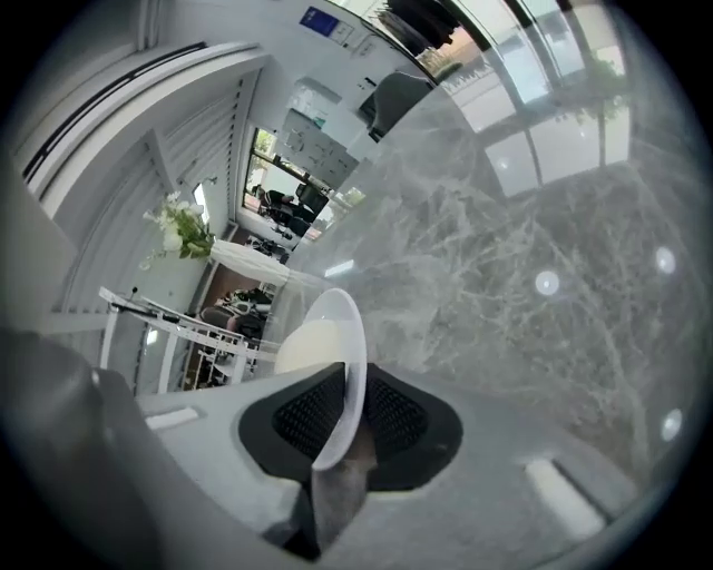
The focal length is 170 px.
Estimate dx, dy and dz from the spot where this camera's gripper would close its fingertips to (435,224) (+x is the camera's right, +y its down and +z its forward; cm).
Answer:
(6.4, -9.4, 0.1)

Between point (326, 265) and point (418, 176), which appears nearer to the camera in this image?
point (418, 176)

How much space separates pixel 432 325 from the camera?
0.085 metres

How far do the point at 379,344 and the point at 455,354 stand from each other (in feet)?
0.170

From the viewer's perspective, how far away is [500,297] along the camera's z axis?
0.061 meters

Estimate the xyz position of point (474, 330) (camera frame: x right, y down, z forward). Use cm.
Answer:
(5.5, 2.2, 6.6)

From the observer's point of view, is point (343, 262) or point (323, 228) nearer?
point (343, 262)

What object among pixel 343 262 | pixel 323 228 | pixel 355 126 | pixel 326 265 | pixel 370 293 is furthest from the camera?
pixel 355 126

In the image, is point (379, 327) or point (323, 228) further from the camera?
point (323, 228)

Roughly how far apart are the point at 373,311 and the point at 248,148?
4490mm

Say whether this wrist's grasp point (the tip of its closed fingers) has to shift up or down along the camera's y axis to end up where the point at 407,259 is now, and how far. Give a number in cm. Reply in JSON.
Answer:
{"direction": "up", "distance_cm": 6.9}

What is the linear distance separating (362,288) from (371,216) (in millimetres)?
91

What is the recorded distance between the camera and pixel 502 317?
58 mm

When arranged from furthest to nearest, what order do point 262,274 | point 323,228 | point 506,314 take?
point 262,274 > point 323,228 > point 506,314

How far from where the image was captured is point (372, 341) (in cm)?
11.6

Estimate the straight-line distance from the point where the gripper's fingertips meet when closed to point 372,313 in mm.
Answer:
42

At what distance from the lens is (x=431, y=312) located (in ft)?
0.289

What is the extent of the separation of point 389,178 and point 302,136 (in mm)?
2914

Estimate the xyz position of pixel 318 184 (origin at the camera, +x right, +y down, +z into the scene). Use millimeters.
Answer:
(-791, -2213, 3437)

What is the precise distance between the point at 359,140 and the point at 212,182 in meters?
2.525

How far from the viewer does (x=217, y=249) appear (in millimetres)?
337

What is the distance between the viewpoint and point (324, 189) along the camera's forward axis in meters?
3.498

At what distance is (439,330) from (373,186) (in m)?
0.206

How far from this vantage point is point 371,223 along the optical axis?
0.180 meters

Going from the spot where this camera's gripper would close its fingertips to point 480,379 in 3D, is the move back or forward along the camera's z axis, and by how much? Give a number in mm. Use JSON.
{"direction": "back", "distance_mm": 51}

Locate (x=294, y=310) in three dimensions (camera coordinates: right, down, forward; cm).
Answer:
(-10.4, 4.9, 28.9)

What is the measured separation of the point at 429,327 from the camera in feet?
0.282
